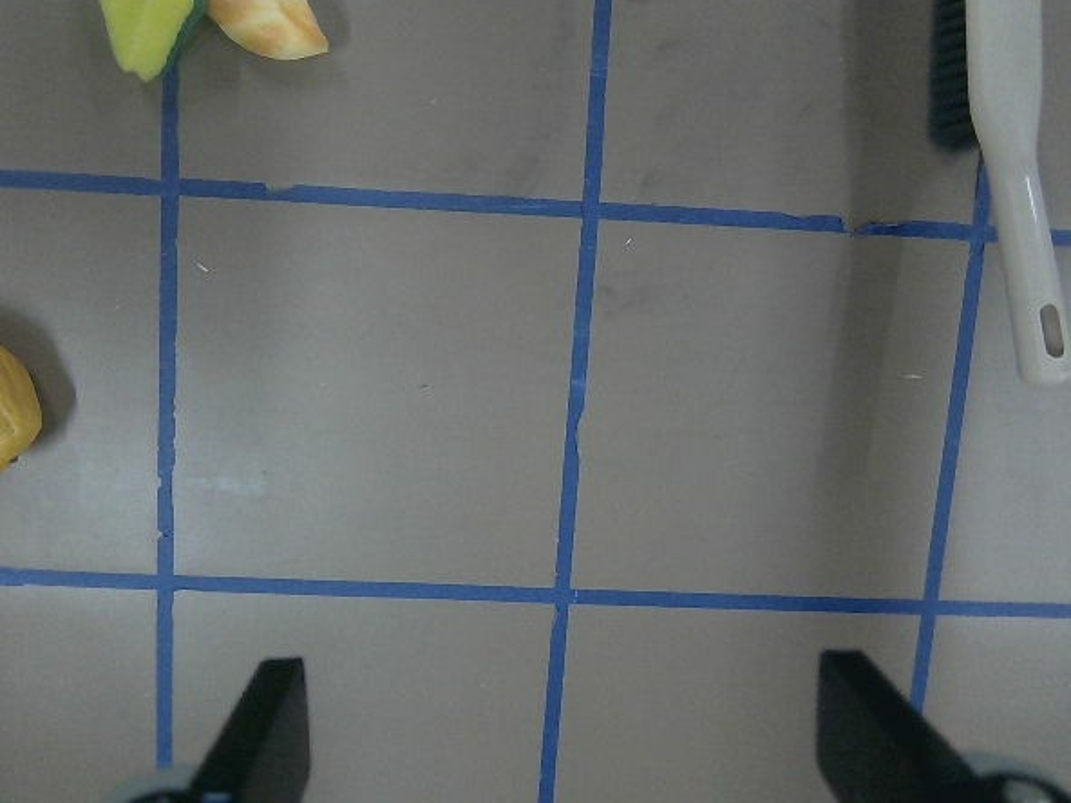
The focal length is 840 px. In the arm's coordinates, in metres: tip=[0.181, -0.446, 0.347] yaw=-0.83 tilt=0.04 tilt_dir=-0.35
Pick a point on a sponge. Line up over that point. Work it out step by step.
Sponge: at (152, 2)
Where the gripper would land: (496, 423)
Gap right in the image: about -0.177 m
Gap up in the image: about 0.235 m
Image right, in the arm's axes = (cos(yaw), sin(yaw)) = (cos(-0.83), sin(-0.83)) = (0.675, -0.738)
Image up, in the arm's axes = (-sin(yaw), cos(yaw)) = (0.738, 0.675)
Move = gap right * image right + gap up * image up = -0.177 * (0.675, -0.738) + 0.235 * (0.738, 0.675) = (0.054, 0.289) m
Goal = tip + move = (0.181, -0.446) + (0.054, 0.289) = (0.235, -0.157) m
Length of the move = sqrt(0.054^2 + 0.289^2) = 0.294 m
Lined up to begin with (within 0.02 m)? 0.294 >= 0.02, so no
